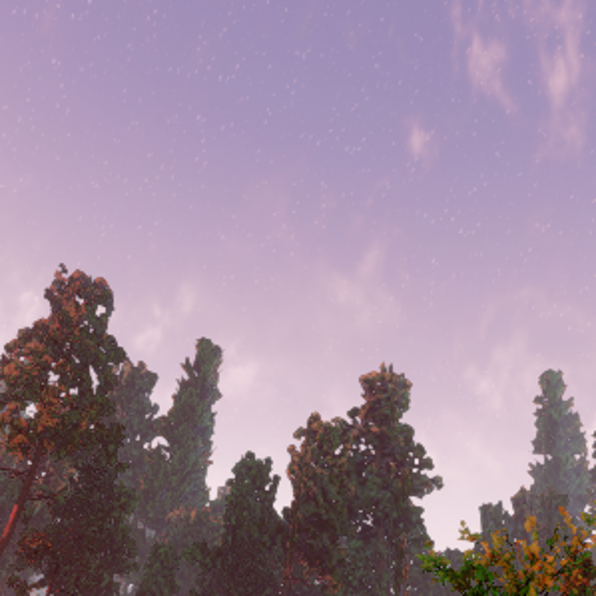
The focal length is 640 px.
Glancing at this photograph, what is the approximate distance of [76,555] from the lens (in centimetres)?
7479

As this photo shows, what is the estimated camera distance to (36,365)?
7644 cm

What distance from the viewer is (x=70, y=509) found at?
75.5 metres

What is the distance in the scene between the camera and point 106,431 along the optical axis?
247ft

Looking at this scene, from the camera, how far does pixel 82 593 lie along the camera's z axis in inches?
2880

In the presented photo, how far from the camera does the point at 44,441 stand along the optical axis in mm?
70436

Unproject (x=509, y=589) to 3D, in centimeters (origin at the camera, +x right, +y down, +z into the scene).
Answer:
(740, 1038, 2181)

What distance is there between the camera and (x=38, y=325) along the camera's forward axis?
7864 cm

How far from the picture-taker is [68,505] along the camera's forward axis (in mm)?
76304

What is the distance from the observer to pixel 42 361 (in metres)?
78.1
